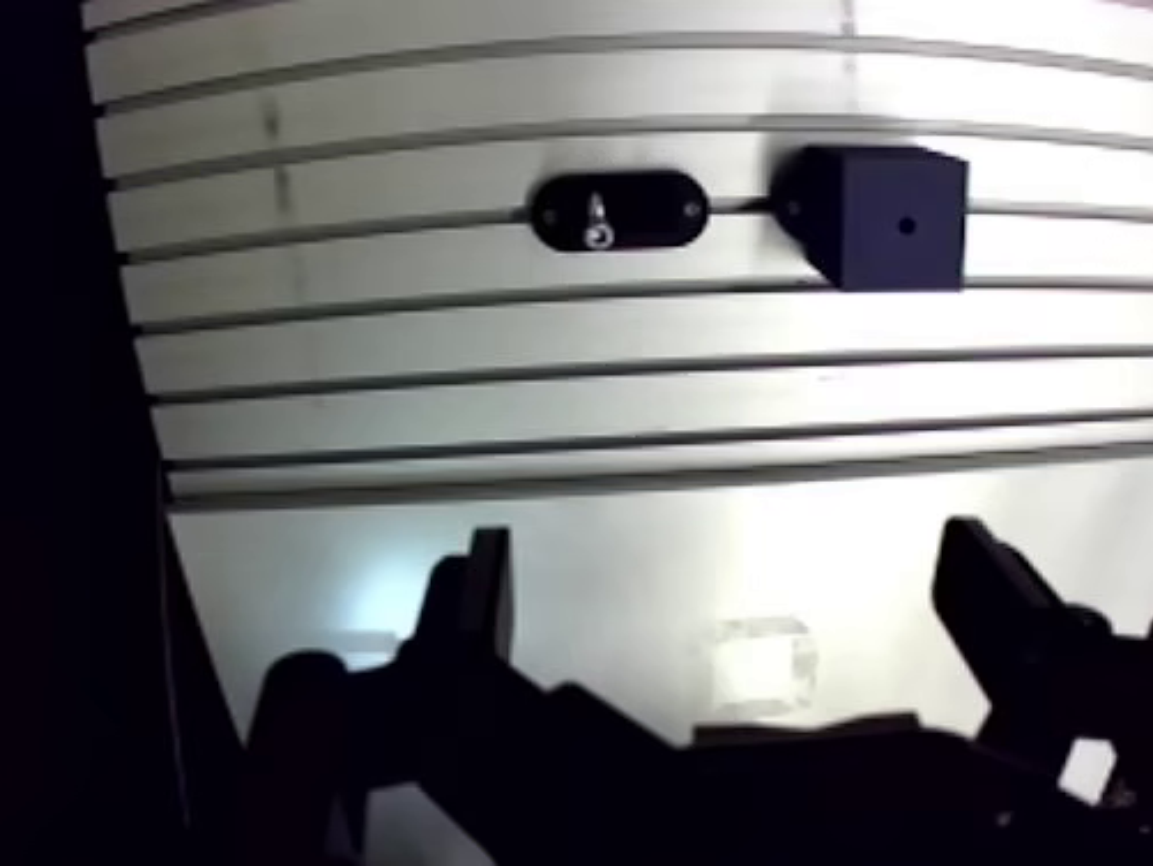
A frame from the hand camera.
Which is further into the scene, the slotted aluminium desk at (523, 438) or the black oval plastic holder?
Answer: The slotted aluminium desk
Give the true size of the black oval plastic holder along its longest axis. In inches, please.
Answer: 4.2 inches
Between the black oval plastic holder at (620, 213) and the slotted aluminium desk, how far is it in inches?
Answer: 6.4 inches
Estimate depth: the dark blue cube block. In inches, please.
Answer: 17.4 inches
